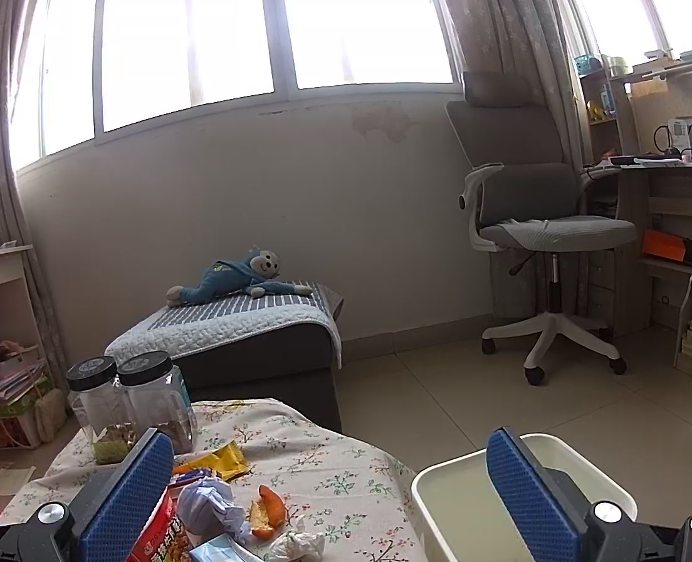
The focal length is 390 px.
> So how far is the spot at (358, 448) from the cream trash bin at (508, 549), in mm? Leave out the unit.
275
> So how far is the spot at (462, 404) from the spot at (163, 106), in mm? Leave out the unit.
1519
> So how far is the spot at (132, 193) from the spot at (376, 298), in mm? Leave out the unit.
1042
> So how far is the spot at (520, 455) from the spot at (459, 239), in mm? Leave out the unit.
1531
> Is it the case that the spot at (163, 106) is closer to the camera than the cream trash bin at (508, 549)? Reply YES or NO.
NO.
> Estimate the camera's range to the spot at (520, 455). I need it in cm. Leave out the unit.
8.9
